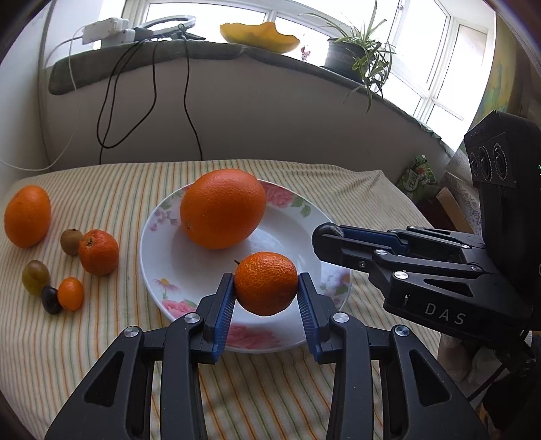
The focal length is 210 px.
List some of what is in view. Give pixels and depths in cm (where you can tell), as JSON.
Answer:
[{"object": "plant", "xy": [358, 51]}, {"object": "large orange", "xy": [222, 208], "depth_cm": 14.8}, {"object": "kumquat", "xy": [70, 293]}, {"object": "white floral plate", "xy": [159, 250], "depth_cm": 14.6}, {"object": "mandarin", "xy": [266, 283], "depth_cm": 10.2}]

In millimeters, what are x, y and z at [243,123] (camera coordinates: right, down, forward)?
(-50, -220, 413)

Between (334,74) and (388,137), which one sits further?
(388,137)

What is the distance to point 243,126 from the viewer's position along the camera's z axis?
417 mm

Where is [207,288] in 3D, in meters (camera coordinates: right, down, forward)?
(-0.046, 0.050, 0.153)

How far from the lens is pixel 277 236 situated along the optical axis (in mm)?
212

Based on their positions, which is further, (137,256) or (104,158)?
(104,158)

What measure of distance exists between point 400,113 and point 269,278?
695mm

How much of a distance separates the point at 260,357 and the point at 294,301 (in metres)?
0.053

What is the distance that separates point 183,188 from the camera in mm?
191

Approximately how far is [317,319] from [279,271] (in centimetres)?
3.6

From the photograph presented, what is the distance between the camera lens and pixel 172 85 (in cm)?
29.7

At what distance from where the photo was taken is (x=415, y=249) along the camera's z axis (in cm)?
12.6

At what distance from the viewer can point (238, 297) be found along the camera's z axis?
4.22 inches

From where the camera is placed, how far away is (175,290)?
0.421 ft

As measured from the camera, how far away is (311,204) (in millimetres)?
223

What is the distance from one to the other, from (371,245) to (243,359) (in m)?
0.115

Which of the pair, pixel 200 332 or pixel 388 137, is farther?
pixel 388 137
